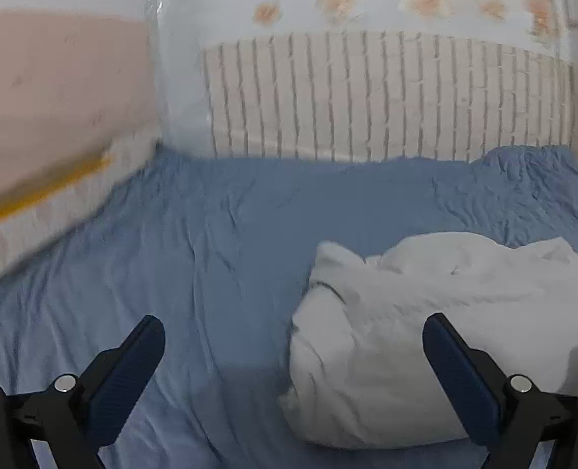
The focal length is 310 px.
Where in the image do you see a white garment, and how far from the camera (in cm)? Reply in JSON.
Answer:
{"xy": [516, 330], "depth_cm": 28.4}

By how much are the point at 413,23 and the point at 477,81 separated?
1.293ft

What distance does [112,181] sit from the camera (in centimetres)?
109.6

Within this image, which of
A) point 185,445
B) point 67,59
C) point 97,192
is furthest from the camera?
point 97,192

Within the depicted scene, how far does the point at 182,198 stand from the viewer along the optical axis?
3.634 feet

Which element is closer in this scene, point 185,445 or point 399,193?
point 185,445

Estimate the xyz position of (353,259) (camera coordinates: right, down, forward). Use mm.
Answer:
(105, 41, 507)

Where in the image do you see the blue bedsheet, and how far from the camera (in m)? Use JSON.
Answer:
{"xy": [191, 272], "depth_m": 0.681}

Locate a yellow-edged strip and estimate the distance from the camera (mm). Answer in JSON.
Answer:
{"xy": [33, 201], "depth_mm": 717}

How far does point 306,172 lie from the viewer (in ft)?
4.08

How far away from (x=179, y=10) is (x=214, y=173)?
0.88 metres

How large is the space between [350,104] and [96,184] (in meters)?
1.11

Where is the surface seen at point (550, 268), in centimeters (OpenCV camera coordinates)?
(38.4, 5.1, 34.4)

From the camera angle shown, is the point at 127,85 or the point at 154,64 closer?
the point at 127,85

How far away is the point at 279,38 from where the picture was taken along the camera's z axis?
4.028 feet

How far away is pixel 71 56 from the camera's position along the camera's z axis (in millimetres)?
771

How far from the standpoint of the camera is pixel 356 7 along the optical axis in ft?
3.62

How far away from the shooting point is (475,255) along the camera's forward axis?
0.41 metres

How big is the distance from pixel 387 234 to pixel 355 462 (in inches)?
23.32

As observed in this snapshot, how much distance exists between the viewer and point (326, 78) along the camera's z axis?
1.28m
